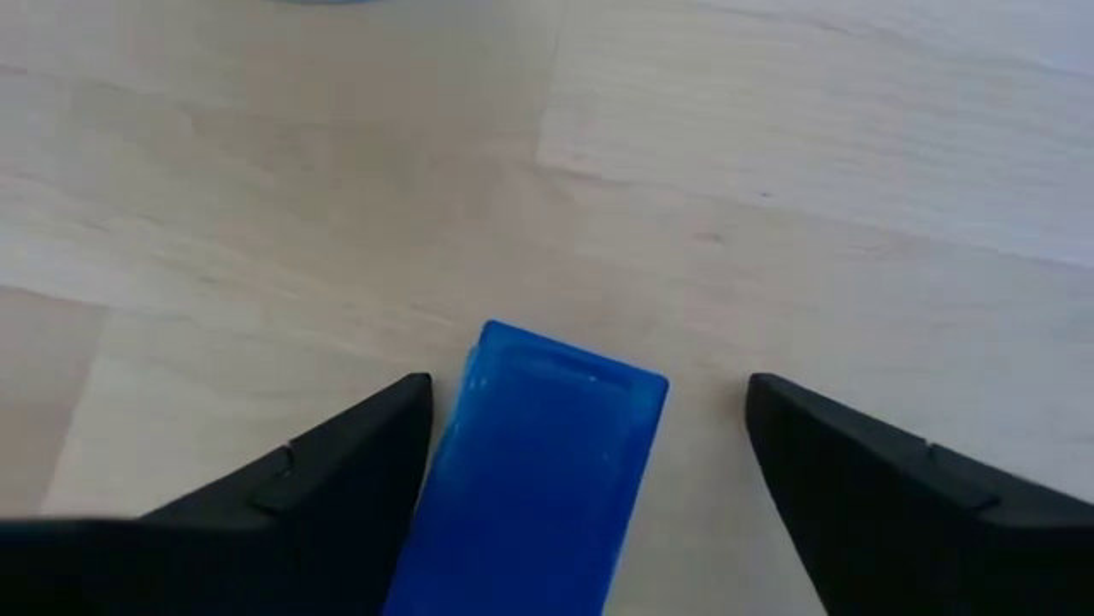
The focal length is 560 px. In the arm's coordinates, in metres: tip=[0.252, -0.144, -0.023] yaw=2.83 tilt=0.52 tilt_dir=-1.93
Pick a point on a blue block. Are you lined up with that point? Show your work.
Blue block: at (534, 471)
Spot straight below the gripper: (598, 398)
Offset right in the picture: about -0.012 m
Offset up in the picture: about -0.010 m
Picture right, in the arm's axes = (cos(yaw), sin(yaw)) = (cos(2.83), sin(2.83)) = (-0.952, 0.307)
Picture up, in the arm's axes = (-sin(yaw), cos(yaw)) = (-0.307, -0.952)
Move = offset right * picture right + offset up * picture up = -0.012 * (-0.952, 0.307) + (-0.010) * (-0.307, -0.952) = (0.014, 0.006) m
Target = tip + move = (0.252, -0.144) + (0.014, 0.006) = (0.266, -0.138) m
Length of the move = sqrt(0.014^2 + 0.006^2) = 0.015 m
Lined up (within 0.02 m)? 0.015 < 0.02, so yes
